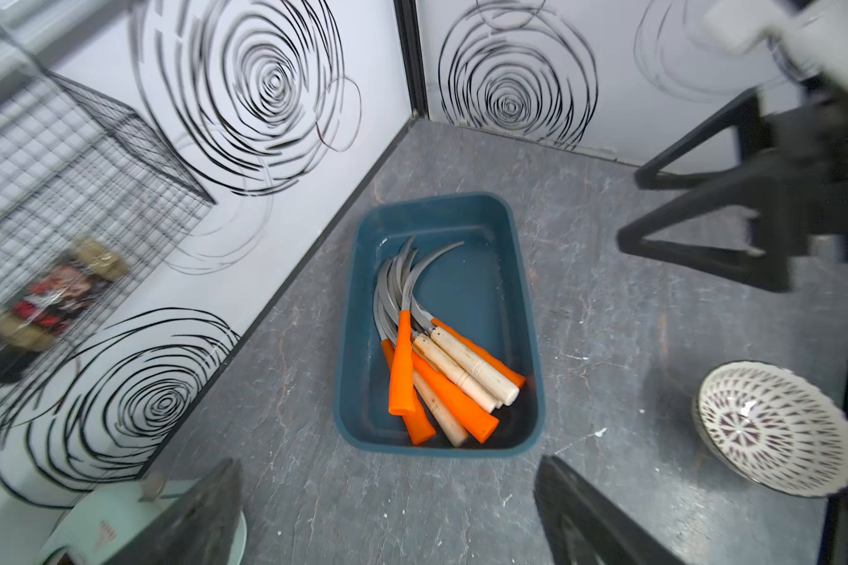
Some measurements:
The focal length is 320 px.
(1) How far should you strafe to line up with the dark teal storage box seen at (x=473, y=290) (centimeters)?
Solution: 13.3 cm right, approximately.
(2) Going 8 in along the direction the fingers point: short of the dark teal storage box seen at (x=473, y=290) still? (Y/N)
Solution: Y
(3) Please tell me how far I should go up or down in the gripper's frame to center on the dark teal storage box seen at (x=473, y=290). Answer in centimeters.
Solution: Go 14.7 cm down.
